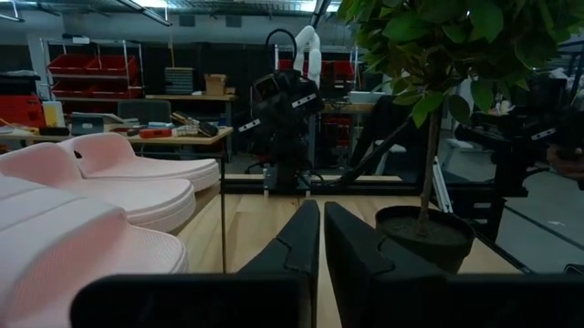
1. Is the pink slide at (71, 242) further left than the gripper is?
yes
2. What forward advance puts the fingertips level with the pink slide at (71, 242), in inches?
Around 1.1 in forward.
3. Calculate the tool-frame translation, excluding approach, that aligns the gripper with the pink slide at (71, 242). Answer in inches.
Shift 4.8 in left and 1.2 in down.
